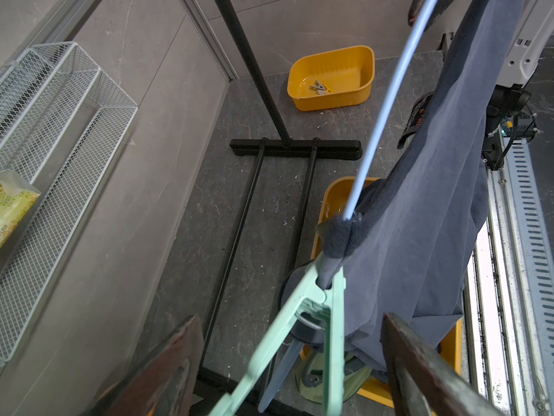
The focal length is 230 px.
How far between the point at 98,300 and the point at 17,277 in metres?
0.179

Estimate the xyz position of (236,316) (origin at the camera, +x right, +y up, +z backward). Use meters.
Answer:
(-0.091, -0.232, -0.550)

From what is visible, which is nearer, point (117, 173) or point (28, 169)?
point (28, 169)

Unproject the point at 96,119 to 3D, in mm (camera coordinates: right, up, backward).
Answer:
(-382, 178, -511)

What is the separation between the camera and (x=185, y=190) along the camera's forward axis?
761 millimetres

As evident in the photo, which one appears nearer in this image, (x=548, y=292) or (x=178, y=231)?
(x=548, y=292)

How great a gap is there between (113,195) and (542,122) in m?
0.974

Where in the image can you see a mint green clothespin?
[334,340]

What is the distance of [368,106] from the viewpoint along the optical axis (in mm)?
634

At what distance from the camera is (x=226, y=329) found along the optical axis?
54.8 centimetres

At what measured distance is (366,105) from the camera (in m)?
0.638

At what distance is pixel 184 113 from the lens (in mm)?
743

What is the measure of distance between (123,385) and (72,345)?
630mm

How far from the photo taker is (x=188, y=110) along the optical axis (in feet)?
2.481

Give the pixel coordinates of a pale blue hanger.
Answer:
(383,118)

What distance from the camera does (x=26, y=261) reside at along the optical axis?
41.3 centimetres

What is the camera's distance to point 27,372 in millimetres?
464

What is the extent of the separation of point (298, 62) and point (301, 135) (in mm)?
233

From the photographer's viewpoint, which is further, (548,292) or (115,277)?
(115,277)
